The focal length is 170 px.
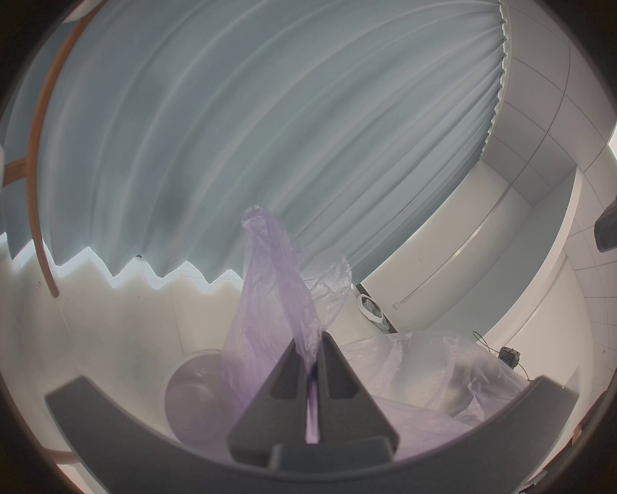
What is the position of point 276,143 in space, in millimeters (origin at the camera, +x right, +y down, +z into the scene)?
(-95, -306, 440)

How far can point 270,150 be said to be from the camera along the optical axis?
450mm

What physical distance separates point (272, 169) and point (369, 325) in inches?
68.97

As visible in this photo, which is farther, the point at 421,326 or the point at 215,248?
the point at 421,326

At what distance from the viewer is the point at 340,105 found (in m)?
0.390

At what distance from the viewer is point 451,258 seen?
161.5 cm

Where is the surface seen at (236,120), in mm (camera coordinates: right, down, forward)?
(-158, -276, 292)

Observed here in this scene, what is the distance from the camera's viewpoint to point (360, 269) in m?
1.743

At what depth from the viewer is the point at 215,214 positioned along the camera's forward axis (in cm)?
51.8

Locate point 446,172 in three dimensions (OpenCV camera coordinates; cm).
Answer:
(114.1, -62.1, 106.0)

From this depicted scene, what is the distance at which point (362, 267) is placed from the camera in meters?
1.689

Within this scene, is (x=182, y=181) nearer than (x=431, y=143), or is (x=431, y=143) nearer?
(x=182, y=181)

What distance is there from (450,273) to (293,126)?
7.219 ft

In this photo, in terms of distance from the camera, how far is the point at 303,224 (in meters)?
0.692

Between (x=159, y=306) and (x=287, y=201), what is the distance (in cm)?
60.8

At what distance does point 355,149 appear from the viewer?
0.580m

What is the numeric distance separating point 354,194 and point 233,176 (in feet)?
1.796

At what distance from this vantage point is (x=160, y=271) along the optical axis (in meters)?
0.448

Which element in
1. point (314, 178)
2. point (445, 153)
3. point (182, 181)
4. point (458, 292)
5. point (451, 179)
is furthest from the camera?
point (458, 292)

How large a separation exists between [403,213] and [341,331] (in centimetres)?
105.8

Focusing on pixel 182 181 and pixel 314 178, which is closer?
pixel 182 181

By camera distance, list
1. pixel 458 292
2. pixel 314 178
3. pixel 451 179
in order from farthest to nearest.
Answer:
pixel 458 292 > pixel 451 179 > pixel 314 178

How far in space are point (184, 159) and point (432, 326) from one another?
248.6 cm
